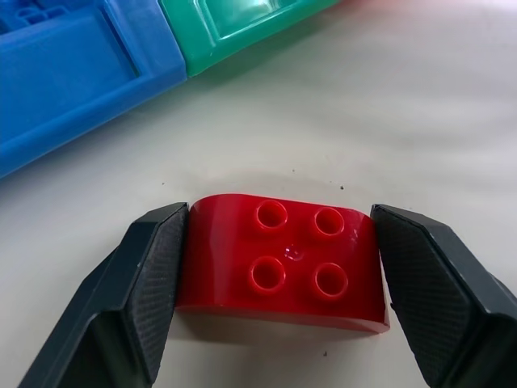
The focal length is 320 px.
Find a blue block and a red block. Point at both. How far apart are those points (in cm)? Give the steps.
Blue block: pixel (81, 61), depth ≈ 8.9 cm
Red block: pixel (283, 260), depth ≈ 8.2 cm
Offset across the image ≈ 7.9 cm
Depth offset = 8.9 − 8.2 = 0.7 cm
Total distance = √(offset across the image² + depth offset²) = √(7.9² + 0.7²) = 7.9 cm
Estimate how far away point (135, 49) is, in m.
0.094
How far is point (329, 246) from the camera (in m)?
0.085
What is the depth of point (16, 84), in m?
0.083
